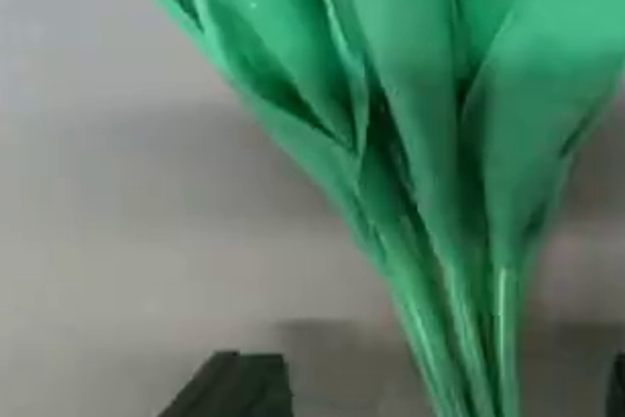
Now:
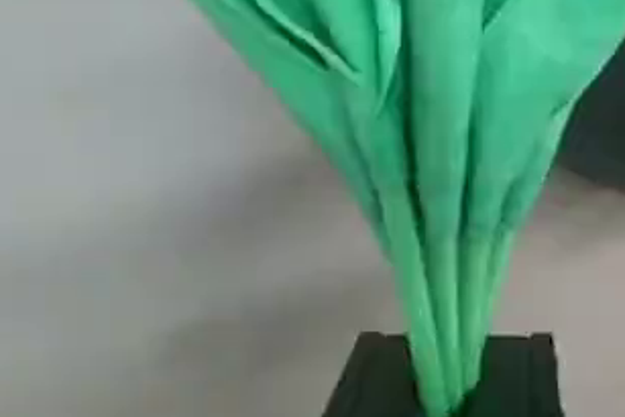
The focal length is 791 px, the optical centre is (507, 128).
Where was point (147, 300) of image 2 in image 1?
[260, 254]
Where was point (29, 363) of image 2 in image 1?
[23, 314]
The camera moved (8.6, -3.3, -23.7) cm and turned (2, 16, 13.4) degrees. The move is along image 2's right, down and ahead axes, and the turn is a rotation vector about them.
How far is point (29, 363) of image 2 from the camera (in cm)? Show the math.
Match in image 1: (23, 314)
Lens distortion: small
Without the rotation = (23, 314) rotated by (-2, -16, -13.4) degrees = (-279, 560)
Shift in x = -279 - 29 = -308 px
Pixels from centre = -279 - 507 = -786 px
Depth = (focal length * move right - pixels from centre * move ahead) / shift = (791 * 8.6 - (-786) * (-23.7)) / (-308) = (6802.6 - 18628.2) / (-308) = -11825.6 / (-308) = 38.4 cm
